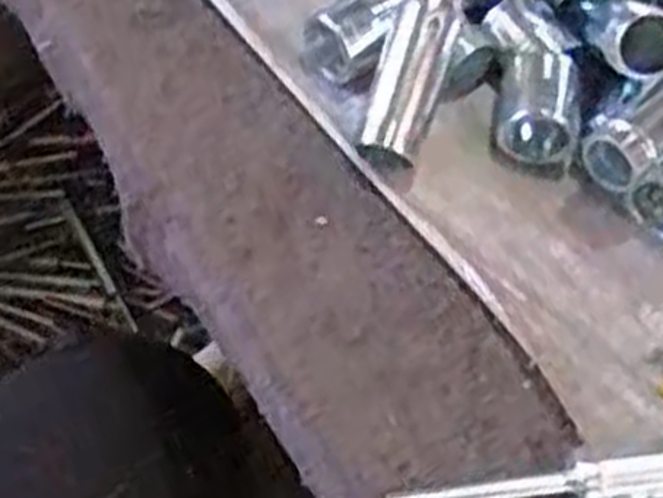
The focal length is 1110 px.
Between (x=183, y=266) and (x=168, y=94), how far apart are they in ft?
0.24

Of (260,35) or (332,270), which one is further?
(260,35)

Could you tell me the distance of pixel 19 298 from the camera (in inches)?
33.52

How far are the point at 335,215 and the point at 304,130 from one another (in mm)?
40

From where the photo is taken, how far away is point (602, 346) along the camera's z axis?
390 mm

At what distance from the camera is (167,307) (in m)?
0.84

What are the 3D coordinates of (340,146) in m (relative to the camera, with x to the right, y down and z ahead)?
(0.003, -0.039, 0.420)

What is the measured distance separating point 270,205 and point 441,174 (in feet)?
0.22

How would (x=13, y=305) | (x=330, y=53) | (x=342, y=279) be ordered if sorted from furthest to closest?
(x=13, y=305) > (x=330, y=53) > (x=342, y=279)

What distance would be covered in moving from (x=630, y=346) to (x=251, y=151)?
0.15m

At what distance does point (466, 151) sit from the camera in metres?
0.43

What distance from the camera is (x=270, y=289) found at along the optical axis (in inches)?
15.24

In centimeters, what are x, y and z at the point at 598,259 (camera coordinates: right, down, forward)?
(9.5, 0.3, 41.2)

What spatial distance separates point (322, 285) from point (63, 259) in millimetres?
521

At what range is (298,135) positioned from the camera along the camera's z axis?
1.389 feet

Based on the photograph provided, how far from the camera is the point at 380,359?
1.237 ft

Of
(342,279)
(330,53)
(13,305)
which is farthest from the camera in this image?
(13,305)

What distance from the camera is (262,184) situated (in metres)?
0.41

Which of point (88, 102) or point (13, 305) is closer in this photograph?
point (88, 102)

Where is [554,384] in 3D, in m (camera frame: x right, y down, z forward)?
(0.073, 0.045, 0.378)

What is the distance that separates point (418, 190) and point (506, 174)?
0.04 meters

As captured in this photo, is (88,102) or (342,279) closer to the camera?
(342,279)

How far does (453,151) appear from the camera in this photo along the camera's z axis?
0.43 metres
